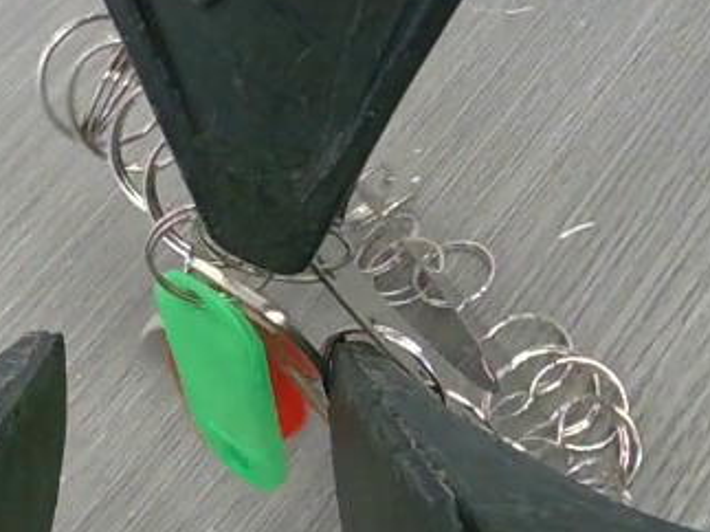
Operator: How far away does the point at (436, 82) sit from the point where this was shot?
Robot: About 31.8 centimetres.
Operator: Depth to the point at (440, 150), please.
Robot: Somewhere near 30.1 centimetres.
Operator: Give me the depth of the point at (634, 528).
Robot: It's about 7.7 centimetres away.
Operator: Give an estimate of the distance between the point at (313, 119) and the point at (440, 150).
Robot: roughly 19.7 centimetres
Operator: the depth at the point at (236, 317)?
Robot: I'd say 13.1 centimetres.
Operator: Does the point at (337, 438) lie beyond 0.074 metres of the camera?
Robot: yes
